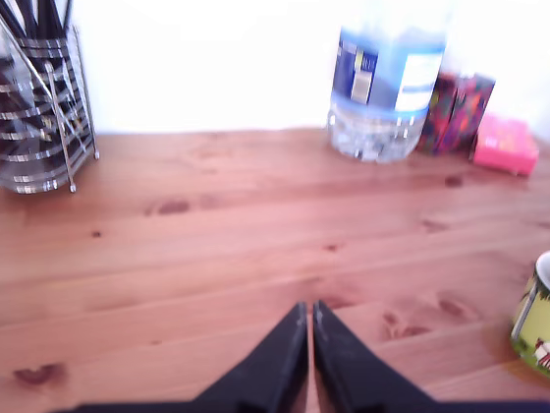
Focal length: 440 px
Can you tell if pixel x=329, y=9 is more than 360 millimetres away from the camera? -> yes
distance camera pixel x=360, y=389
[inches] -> Close to 3.1 inches.
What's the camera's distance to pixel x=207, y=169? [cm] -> Somewhere near 62.5 centimetres.
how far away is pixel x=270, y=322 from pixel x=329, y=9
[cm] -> Roughly 51.3 centimetres.
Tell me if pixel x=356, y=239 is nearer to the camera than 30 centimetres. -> no
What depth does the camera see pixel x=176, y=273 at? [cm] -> Approximately 43.6 centimetres.
